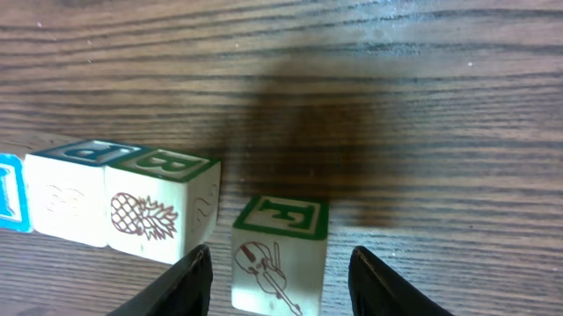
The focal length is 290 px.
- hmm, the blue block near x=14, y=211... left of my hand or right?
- Left
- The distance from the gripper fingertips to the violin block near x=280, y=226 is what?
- 15 mm
